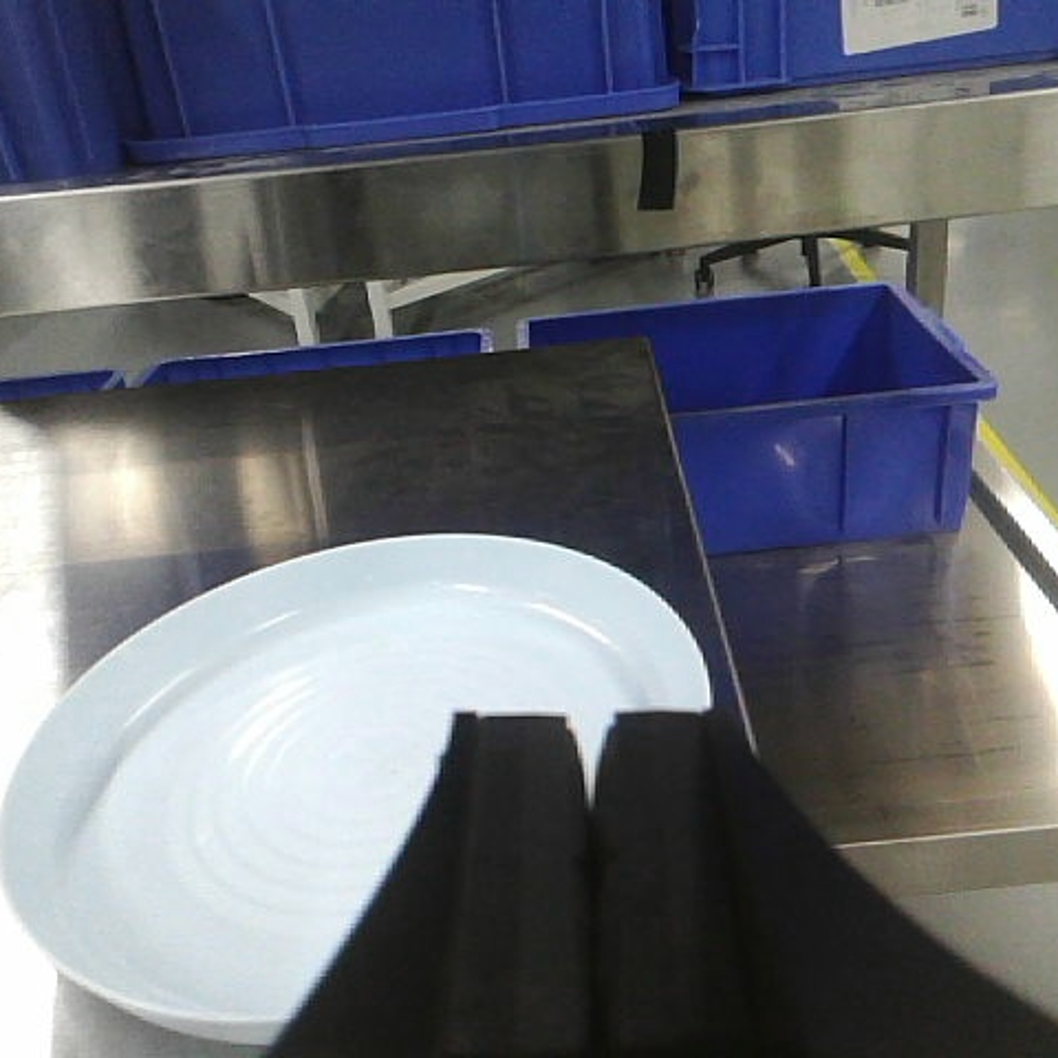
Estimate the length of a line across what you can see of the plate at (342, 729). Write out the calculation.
Physical size ≈ 17.6 cm
Edges: (48, 954), (576, 551)
Size in the image = √((576 - 48)² + (954 - 551)²) = 664 px
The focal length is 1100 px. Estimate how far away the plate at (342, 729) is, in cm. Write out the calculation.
Depth = focal length · physical size / size in the image = 1100 · 17.6 / 664 = 29.2 cm
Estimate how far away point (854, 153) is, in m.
0.531
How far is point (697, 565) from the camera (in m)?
0.376
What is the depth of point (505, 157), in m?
0.531
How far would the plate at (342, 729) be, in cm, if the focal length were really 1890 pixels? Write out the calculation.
Depth = focal length · physical size / size in the image = 1890 · 17.6 / 664 = 50.1 cm
